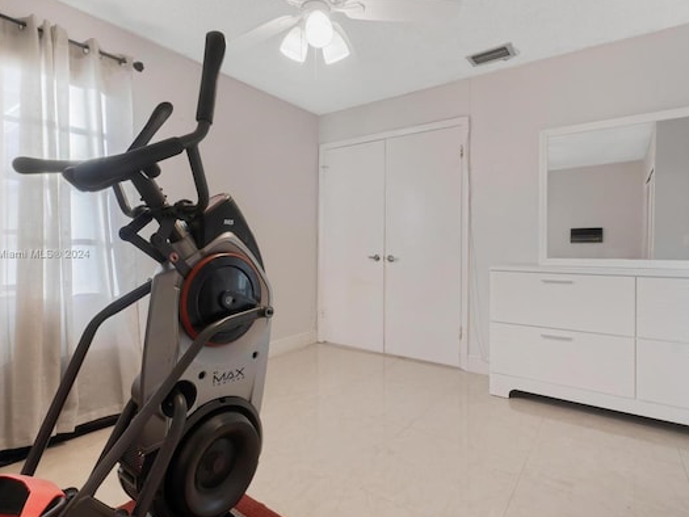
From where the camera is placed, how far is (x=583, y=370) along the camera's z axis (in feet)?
7.39

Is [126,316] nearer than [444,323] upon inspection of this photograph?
Yes

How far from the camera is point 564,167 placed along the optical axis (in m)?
2.63

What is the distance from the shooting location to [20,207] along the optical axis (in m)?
1.78

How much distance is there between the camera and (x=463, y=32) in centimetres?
234

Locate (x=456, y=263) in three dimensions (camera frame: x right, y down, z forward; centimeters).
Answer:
(91, 4, 309)

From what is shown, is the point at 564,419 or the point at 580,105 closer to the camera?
the point at 564,419

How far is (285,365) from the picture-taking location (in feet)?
10.3

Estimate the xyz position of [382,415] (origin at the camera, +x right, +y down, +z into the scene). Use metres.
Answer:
(0.22, 0.91, 2.22)

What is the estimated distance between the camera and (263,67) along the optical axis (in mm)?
2828

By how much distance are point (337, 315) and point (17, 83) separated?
285 centimetres

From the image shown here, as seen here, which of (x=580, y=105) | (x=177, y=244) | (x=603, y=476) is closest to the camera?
(x=177, y=244)

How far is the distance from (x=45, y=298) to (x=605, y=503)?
8.58 feet

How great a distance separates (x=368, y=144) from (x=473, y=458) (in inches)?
106

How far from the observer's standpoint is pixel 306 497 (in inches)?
58.5

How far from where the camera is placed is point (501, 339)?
2.52 metres

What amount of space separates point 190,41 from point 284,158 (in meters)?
1.22

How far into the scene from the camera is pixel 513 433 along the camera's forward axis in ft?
6.59

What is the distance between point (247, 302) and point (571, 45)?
274 cm

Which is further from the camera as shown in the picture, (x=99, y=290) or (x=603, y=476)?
(x=99, y=290)

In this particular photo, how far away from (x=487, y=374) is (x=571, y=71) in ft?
7.40

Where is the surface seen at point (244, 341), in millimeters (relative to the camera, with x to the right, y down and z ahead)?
(-300, 250, 1135)

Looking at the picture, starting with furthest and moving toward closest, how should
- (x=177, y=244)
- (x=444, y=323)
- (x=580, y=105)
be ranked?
(x=444, y=323) → (x=580, y=105) → (x=177, y=244)
